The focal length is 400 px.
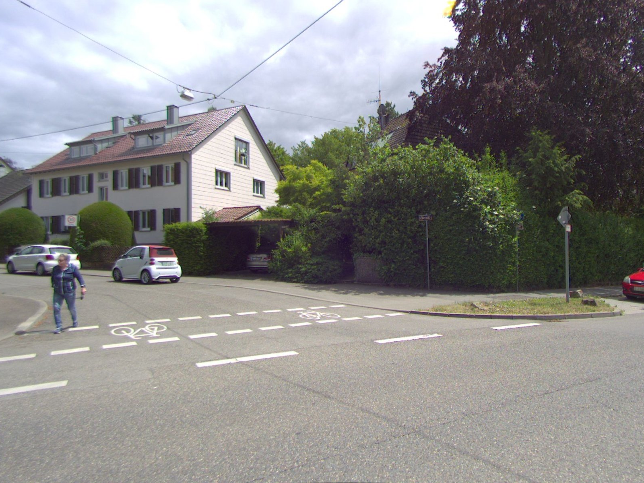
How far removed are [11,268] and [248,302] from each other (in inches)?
653

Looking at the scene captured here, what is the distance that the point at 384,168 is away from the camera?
16586 millimetres

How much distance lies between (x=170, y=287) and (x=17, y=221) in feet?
67.5

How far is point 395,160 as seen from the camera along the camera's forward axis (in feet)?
51.0

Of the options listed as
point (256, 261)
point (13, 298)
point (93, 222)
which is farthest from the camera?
point (93, 222)

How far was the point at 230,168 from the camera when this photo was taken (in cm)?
2954

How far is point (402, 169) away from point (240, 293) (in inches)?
319

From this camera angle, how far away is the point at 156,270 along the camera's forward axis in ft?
55.1

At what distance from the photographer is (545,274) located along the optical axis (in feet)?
51.6

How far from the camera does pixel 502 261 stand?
1462 centimetres

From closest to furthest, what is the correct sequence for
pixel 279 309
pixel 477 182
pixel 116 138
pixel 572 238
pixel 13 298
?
pixel 279 309
pixel 13 298
pixel 477 182
pixel 572 238
pixel 116 138

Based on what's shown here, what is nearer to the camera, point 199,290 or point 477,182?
point 199,290

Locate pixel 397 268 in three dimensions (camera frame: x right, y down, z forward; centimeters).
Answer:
(305, 106, 1585)

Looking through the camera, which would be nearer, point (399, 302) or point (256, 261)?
point (399, 302)

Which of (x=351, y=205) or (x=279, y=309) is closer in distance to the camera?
(x=279, y=309)

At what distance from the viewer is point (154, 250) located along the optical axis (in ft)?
55.4

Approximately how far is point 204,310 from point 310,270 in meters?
7.38

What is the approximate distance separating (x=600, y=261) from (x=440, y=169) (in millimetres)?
9071

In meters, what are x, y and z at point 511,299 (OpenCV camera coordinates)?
(5.33, 1.56, 10.79)

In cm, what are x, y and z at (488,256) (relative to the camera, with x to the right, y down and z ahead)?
(628, 56, 1450)

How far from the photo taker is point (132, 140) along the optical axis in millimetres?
29840

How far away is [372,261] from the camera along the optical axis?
1646 cm

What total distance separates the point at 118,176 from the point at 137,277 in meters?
14.8
